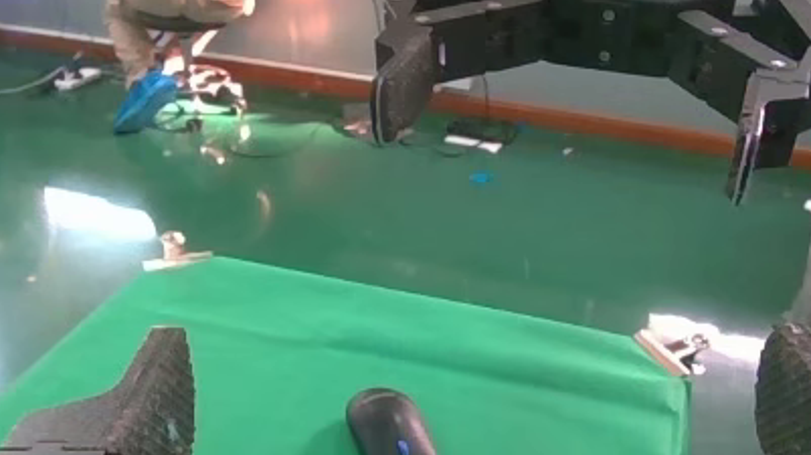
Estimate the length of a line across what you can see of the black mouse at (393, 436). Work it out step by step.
Actual size ~ 6.0 cm
Endpoints: (359, 454), (424, 421)
Apparent size = sqrt((424 - 359)**2 + (454 - 421)**2) = 73 px
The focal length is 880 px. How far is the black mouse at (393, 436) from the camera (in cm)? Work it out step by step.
Depth = focal length * actual size / apparent size = 880 * 6.0 / 73 = 72.3 cm
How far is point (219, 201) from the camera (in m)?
2.91
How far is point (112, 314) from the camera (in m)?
0.90
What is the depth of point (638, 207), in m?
2.94
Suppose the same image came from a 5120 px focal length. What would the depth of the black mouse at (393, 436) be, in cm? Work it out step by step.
Depth = focal length * actual size / apparent size = 5120 * 6.0 / 73 = 420.8 cm
